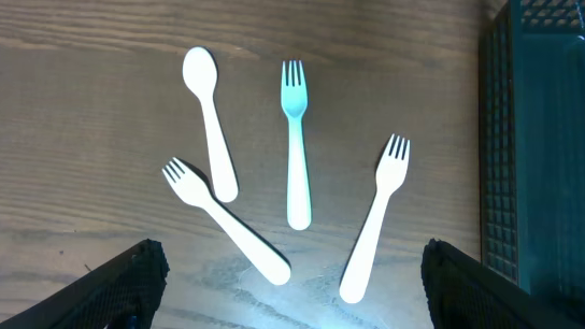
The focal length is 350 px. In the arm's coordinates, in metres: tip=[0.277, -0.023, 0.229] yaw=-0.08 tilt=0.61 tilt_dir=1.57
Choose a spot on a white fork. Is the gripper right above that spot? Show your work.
White fork: pixel (390, 172)
Where the gripper would land: (302, 211)
Error right in the image ~ 0.082 m
Error up in the image ~ 0.037 m
Image right, in the arm's axes = (cos(yaw), sin(yaw)) = (cos(-0.08), sin(-0.08)) = (0.997, -0.080)
Image up, in the arm's axes = (-sin(yaw), cos(yaw)) = (0.080, 0.997)
Move = error right * image right + error up * image up = 0.082 * (0.997, -0.080) + 0.037 * (0.080, 0.997) = (0.085, 0.030) m
New position = tip + move = (0.277, -0.023) + (0.085, 0.030) = (0.362, 0.007) m
Distance to move = sqrt(0.085**2 + 0.030**2) = 0.090 m
Lined up (within 0.02 m)? 0.090 >= 0.02, so no
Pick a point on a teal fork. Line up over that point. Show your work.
Teal fork: pixel (293, 96)
Where the gripper would land: (302, 211)
Error right in the image ~ -0.009 m
Error up in the image ~ 0.110 m
Image right, in the arm's axes = (cos(yaw), sin(yaw)) = (cos(-0.08), sin(-0.08)) = (0.997, -0.080)
Image up, in the arm's axes = (-sin(yaw), cos(yaw)) = (0.080, 0.997)
Move = error right * image right + error up * image up = -0.009 * (0.997, -0.080) + 0.110 * (0.080, 0.997) = (0.000, 0.110) m
New position = tip + move = (0.277, -0.023) + (0.000, 0.110) = (0.277, 0.087) m
Distance to move = sqrt(0.000**2 + 0.110**2) = 0.110 m
Already lined up (within 0.02 m)? 0.110 >= 0.02, so no
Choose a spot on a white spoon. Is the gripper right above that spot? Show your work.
White spoon: pixel (199, 71)
Where the gripper would land: (302, 211)
Error right in the image ~ -0.104 m
Error up in the image ~ 0.137 m
Image right, in the arm's axes = (cos(yaw), sin(yaw)) = (cos(-0.08), sin(-0.08)) = (0.997, -0.080)
Image up, in the arm's axes = (-sin(yaw), cos(yaw)) = (0.080, 0.997)
Move = error right * image right + error up * image up = -0.104 * (0.997, -0.080) + 0.137 * (0.080, 0.997) = (-0.093, 0.145) m
New position = tip + move = (0.277, -0.023) + (-0.093, 0.145) = (0.184, 0.122) m
Distance to move = sqrt((-0.093)**2 + 0.145**2) = 0.172 m
Lined up (within 0.02 m)? 0.172 >= 0.02, so no
